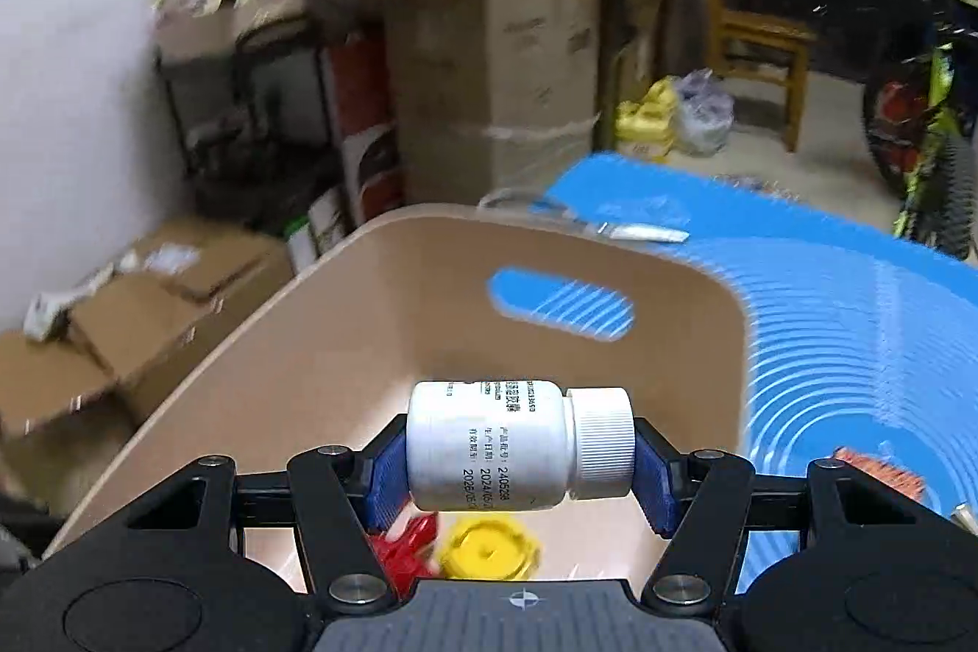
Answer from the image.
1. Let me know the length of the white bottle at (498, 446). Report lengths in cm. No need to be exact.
5 centimetres
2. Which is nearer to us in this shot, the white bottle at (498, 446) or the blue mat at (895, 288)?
The white bottle
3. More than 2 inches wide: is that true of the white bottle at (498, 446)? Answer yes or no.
No
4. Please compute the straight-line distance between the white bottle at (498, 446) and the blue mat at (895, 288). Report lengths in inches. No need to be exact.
18 inches
